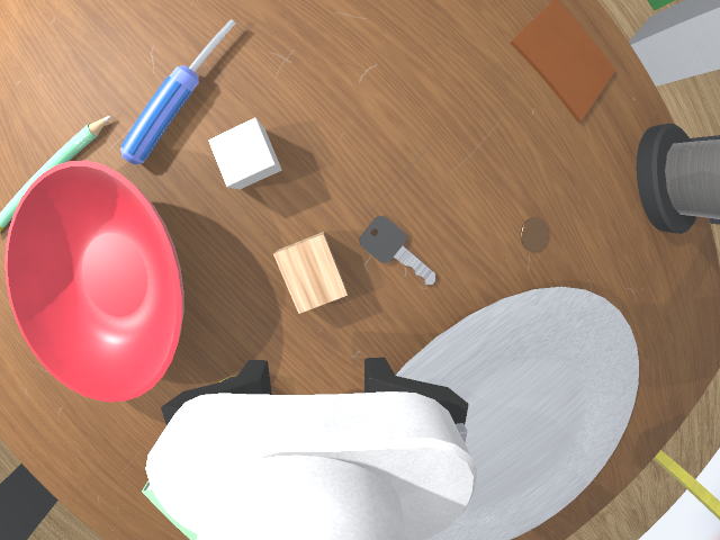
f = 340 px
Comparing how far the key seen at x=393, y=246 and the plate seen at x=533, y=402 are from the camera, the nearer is the key.
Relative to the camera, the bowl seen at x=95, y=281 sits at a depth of 0.172 m.
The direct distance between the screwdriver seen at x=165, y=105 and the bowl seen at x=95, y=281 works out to 0.121 m.
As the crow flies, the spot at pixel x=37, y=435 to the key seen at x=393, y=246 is 0.367 m.
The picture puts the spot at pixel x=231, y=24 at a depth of 0.148 m.
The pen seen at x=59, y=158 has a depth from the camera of 0.149 m.
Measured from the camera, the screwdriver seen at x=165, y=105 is 0.148 m away.
